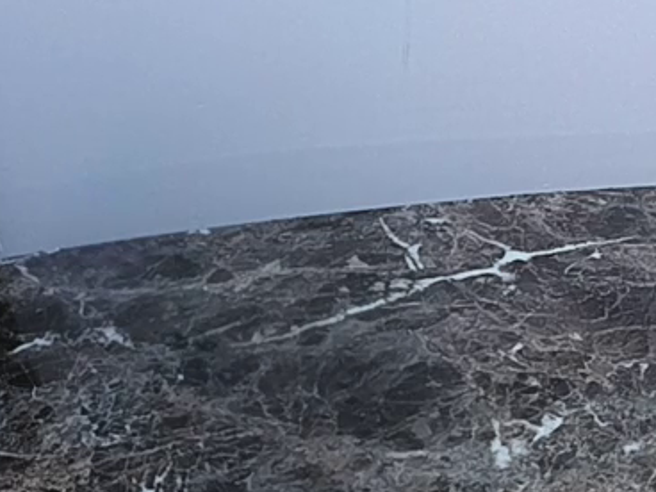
Of the surface at 459,412 and the surface at 364,186, the shallower in depth is the surface at 459,412.
When the surface at 576,93 and the surface at 15,364 are compared by camera distance, the farther is the surface at 576,93.
The nearer to the camera, of the surface at 448,357 and the surface at 560,460, is the surface at 560,460.
The surface at 302,460 lies at roughly 25 centimetres from the camera.
The real-world distance between the surface at 560,460 and the surface at 302,460 is approximately 11 centimetres.
The vector from the surface at 364,186 to the surface at 15,364 has a length of 28 centimetres.
